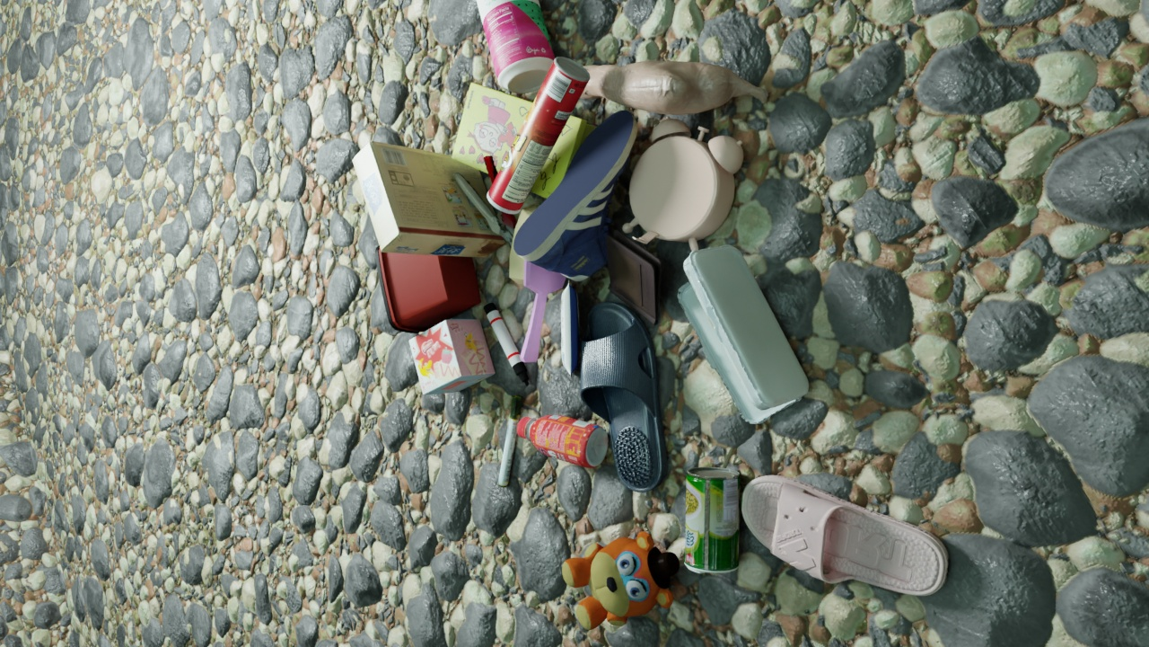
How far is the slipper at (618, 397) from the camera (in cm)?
110.2
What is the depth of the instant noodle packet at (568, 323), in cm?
115.4
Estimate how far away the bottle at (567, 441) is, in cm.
117.8
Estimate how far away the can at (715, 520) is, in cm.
102.6
